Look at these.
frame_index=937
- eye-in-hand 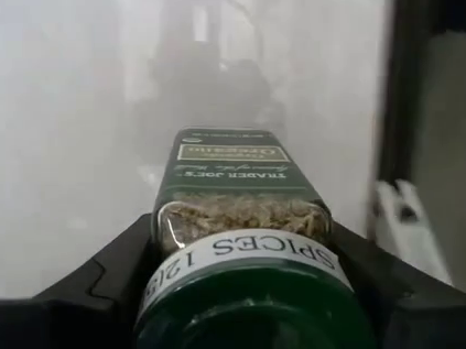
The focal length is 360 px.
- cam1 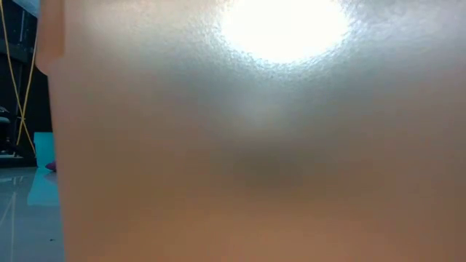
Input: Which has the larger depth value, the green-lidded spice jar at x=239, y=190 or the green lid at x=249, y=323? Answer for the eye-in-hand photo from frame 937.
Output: The green-lidded spice jar.
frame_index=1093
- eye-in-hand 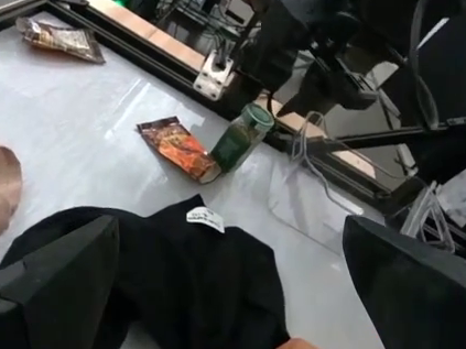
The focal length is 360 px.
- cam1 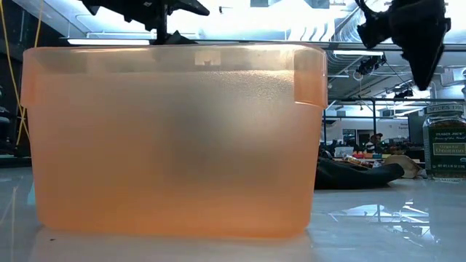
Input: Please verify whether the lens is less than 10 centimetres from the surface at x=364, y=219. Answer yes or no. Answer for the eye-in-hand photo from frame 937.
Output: No.
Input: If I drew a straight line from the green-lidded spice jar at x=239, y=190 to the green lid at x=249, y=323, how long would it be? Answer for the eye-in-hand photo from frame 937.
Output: 3.3 centimetres.
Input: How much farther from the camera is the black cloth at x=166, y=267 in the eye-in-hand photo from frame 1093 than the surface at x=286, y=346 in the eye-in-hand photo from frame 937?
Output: 25.9 centimetres.
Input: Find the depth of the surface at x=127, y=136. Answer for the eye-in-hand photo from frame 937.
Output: 17.6 centimetres.
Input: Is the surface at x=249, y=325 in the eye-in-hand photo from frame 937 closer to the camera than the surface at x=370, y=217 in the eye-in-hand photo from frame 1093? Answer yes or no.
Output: Yes.
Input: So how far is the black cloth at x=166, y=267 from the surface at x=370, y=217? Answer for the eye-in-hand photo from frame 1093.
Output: 47.3 centimetres.
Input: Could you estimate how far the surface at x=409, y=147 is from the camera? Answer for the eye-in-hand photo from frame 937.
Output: 20.1 centimetres.
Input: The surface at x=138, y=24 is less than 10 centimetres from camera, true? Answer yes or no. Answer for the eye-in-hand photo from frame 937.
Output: No.
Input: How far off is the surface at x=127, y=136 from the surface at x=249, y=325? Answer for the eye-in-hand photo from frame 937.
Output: 13.2 centimetres.
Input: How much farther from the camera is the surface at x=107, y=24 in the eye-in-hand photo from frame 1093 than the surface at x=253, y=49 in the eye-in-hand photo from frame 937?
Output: 45.3 centimetres.
